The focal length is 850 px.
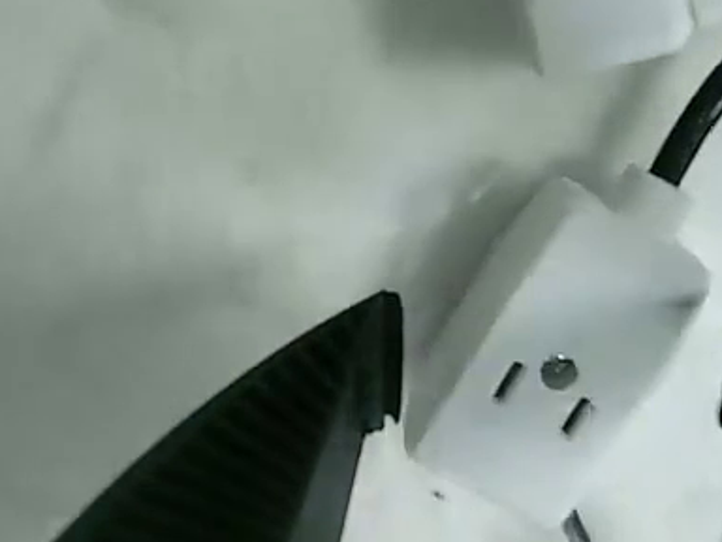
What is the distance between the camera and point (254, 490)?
96 mm

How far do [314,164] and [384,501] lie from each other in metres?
0.066

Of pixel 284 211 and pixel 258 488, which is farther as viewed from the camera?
pixel 284 211

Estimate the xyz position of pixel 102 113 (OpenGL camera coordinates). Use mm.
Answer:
(-45, 28, -153)

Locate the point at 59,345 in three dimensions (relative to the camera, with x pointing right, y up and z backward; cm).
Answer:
(-5.7, -1.4, -16.8)

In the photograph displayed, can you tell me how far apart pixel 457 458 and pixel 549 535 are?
0.035 m

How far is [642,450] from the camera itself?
0.521 ft

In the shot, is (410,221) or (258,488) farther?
(410,221)

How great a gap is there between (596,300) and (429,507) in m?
0.057

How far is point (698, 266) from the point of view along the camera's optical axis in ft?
0.436

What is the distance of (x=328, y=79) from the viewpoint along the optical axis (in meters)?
0.147

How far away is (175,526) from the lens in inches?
3.58

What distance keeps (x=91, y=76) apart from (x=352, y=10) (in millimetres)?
47

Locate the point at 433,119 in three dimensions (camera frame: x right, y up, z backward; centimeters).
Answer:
(1.3, 2.7, -14.8)

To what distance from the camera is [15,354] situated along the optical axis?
17.0cm

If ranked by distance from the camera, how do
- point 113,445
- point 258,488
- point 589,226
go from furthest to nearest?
point 113,445 > point 589,226 > point 258,488

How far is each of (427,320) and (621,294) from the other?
39 millimetres

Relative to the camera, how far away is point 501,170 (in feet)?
0.488

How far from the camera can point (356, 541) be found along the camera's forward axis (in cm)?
17.1

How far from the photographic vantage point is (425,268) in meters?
0.156

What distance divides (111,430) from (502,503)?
78 mm

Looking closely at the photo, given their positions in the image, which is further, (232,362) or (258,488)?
(232,362)

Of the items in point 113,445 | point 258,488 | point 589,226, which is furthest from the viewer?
point 113,445
